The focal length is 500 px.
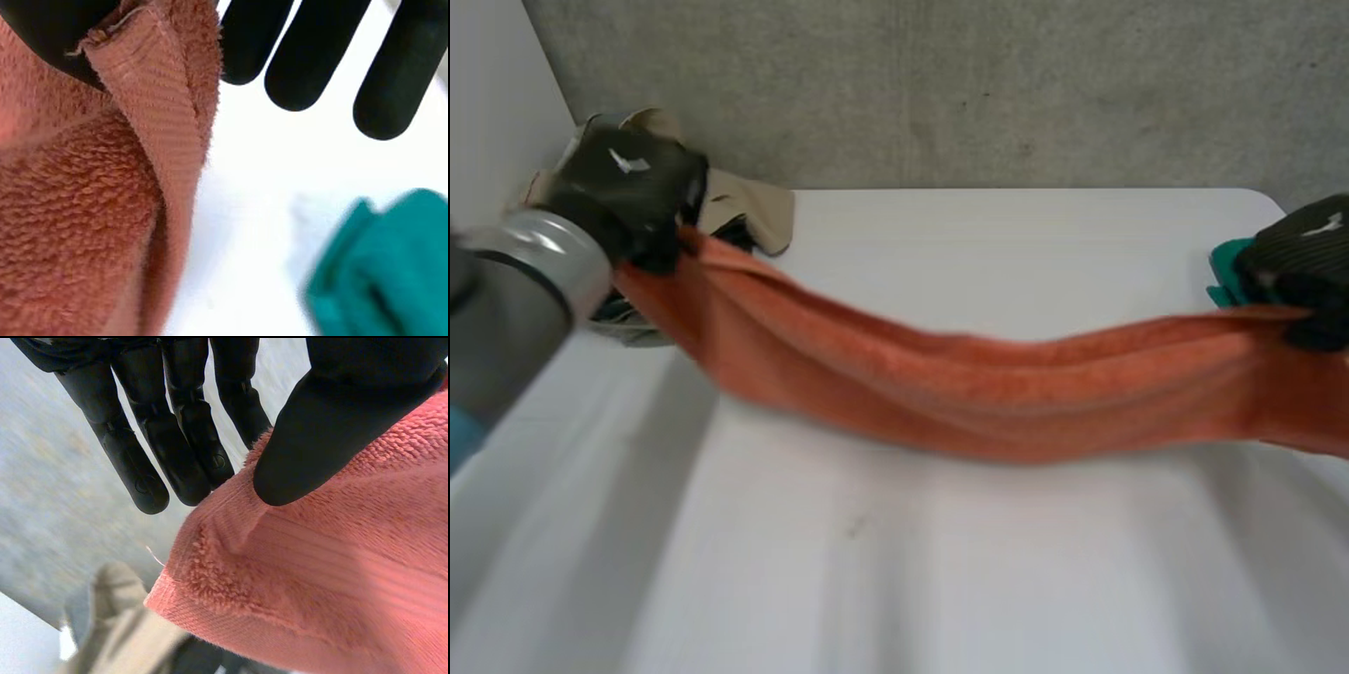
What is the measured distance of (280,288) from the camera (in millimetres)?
380

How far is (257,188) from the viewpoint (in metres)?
0.405

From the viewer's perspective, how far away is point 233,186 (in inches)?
15.43

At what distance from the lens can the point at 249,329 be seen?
35.3 cm

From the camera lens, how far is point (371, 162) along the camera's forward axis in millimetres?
507

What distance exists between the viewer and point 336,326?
359 millimetres

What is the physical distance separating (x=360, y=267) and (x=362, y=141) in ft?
0.626

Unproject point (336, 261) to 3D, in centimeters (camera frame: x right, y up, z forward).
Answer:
(8.8, -7.3, 39.9)

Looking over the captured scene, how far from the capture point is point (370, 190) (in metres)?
0.487

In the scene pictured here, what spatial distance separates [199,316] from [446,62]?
52.1 cm

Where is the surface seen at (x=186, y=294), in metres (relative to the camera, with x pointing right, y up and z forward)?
(-0.024, -0.082, 0.336)

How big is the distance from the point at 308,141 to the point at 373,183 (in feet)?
0.286

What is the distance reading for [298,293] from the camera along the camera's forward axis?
0.388 meters

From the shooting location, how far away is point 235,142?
0.410 m

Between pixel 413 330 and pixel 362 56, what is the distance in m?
0.347

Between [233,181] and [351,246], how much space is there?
0.339ft

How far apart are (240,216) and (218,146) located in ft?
0.190

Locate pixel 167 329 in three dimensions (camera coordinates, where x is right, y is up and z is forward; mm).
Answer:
(-35, -99, 319)
